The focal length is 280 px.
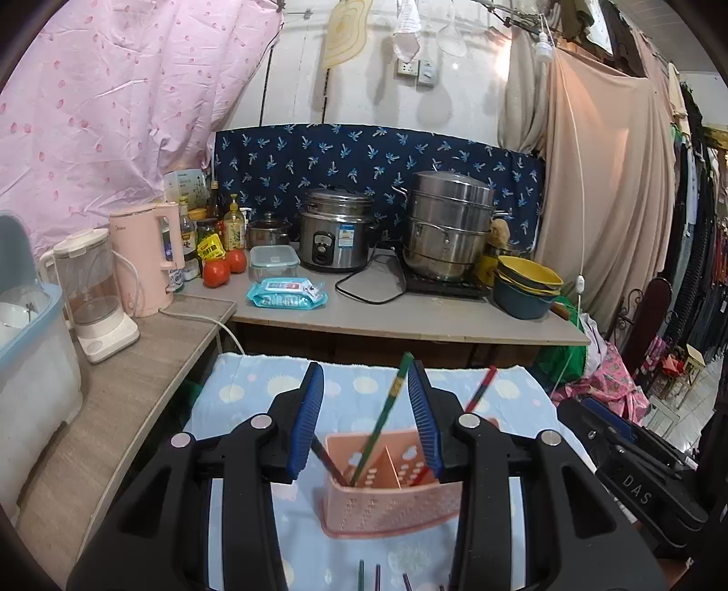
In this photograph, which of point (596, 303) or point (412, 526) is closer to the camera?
point (412, 526)

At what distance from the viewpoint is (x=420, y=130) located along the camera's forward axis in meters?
1.065

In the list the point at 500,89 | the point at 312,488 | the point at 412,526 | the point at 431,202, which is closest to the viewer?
the point at 412,526

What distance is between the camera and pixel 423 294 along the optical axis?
85.9 cm

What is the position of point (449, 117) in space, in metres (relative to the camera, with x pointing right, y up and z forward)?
(0.384, 0.799, 1.039)

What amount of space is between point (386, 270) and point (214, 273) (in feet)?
1.925

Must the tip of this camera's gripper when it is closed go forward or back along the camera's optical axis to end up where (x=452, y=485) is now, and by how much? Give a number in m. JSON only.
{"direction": "forward", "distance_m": 0.074}

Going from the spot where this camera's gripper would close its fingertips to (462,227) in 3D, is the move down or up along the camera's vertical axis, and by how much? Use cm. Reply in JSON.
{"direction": "up", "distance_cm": 23.1}

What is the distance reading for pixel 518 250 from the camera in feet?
3.410

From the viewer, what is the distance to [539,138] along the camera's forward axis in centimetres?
93.2

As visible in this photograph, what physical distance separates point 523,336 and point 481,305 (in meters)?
0.184

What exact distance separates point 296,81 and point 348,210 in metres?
0.734

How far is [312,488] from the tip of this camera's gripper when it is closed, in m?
0.281

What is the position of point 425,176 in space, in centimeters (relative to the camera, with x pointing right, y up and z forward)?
(17.7, 34.7, 75.3)

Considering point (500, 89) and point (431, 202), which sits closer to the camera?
point (431, 202)

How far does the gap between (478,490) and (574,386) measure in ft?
3.755

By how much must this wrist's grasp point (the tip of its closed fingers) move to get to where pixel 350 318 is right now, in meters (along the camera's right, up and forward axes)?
(-0.034, -0.021, 0.550)

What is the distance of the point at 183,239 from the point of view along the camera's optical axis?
2.553 ft

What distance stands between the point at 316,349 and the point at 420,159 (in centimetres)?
82.5

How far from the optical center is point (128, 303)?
1.533 ft

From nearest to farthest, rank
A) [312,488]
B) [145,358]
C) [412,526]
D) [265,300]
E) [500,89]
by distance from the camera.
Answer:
[412,526] < [312,488] < [145,358] < [265,300] < [500,89]

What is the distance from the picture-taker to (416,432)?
0.253m

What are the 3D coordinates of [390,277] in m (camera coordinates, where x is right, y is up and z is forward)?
(0.087, 0.060, 0.955)

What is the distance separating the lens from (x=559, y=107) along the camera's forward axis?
759 mm

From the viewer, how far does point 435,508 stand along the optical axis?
0.761 feet

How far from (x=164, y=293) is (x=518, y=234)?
1251 mm

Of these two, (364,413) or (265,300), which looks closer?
(364,413)
